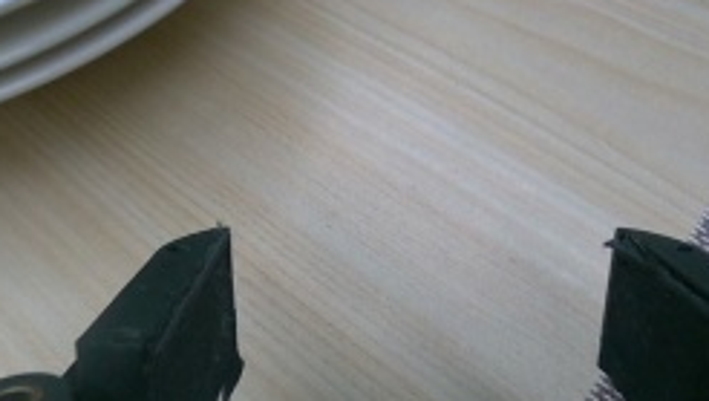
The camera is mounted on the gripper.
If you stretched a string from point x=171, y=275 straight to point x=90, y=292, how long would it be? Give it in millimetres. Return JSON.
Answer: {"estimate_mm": 73}
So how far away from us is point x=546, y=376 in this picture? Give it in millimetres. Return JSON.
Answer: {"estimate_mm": 125}
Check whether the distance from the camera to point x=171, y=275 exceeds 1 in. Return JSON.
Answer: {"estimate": true}
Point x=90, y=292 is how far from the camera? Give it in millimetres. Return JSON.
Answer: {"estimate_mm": 142}
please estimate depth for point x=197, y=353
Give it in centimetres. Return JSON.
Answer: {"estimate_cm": 7.7}
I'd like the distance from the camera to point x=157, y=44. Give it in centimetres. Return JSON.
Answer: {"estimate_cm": 18.5}
